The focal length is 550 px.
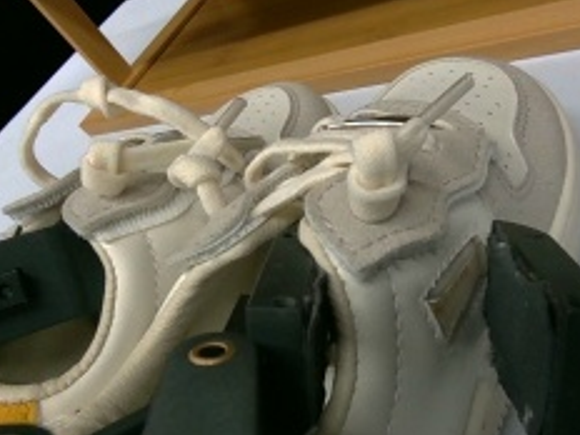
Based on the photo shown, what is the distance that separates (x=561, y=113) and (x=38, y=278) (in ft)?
0.414

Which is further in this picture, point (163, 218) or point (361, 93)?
point (361, 93)

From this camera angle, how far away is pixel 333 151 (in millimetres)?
102

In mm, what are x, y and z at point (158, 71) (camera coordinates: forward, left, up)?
(379, 86, 97)

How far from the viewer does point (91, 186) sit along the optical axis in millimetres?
128

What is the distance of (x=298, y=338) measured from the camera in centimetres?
7.1

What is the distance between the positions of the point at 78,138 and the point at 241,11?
0.138 m

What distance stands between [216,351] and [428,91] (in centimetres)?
10.1

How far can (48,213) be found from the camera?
16.3 cm

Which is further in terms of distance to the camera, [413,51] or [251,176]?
[413,51]

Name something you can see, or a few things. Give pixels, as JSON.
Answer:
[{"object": "tangled laces", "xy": [208, 166]}]

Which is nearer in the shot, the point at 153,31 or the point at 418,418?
the point at 418,418

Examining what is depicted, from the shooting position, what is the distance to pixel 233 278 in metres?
0.103

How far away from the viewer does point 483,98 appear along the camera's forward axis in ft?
0.448

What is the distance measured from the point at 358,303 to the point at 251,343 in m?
0.018

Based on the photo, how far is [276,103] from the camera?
0.589 ft

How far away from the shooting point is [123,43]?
486mm

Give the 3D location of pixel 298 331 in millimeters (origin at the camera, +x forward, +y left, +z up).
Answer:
(71, -1, -15)
